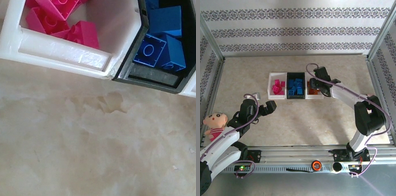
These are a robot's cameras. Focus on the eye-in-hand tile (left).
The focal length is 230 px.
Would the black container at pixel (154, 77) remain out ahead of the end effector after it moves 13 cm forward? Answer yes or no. Yes.
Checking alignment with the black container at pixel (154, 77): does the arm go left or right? right
